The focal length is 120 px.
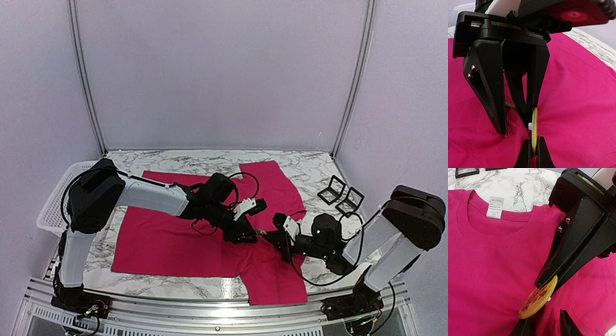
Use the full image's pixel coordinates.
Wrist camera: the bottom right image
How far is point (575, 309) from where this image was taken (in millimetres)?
140

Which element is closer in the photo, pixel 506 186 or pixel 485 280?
pixel 485 280

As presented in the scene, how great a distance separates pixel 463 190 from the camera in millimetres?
197

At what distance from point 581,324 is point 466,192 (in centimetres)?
30.3

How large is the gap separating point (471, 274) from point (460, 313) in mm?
51

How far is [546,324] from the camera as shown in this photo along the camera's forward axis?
12.1 cm

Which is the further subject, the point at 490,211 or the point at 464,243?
the point at 490,211

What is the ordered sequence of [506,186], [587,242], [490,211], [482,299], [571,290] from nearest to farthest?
[587,242] < [482,299] < [571,290] < [490,211] < [506,186]

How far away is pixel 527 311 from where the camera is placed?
8.1 cm

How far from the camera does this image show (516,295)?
0.436 feet

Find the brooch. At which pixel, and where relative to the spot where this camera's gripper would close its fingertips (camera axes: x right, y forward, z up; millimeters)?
[535, 300], offset (-9, -7, 18)

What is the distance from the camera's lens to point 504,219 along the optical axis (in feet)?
0.614

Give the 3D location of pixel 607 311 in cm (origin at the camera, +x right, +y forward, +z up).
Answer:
(11.9, 14.6, -9.7)

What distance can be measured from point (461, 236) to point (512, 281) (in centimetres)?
10.3

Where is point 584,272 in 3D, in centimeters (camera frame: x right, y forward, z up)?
(8.2, 17.2, -3.2)

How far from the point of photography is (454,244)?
0.149 m

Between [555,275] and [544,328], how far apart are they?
3.15 inches

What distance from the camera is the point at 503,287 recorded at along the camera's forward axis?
136 mm
